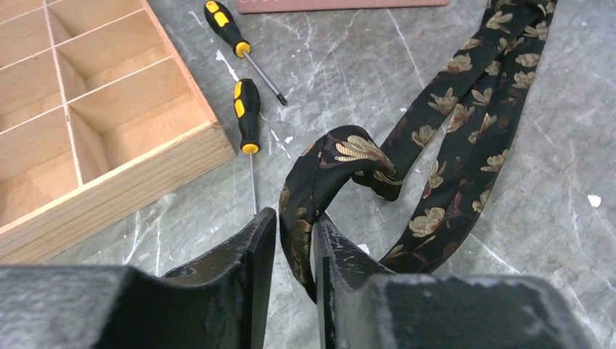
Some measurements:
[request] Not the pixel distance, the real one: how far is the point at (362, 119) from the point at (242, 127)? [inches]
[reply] 4 in.
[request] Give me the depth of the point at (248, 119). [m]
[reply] 0.29 m.
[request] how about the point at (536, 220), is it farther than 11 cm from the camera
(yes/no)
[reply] Yes.
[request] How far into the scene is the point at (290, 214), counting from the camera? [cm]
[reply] 15 cm.
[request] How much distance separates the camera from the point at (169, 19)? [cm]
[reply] 44 cm.
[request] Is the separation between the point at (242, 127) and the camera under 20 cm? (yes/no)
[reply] No.
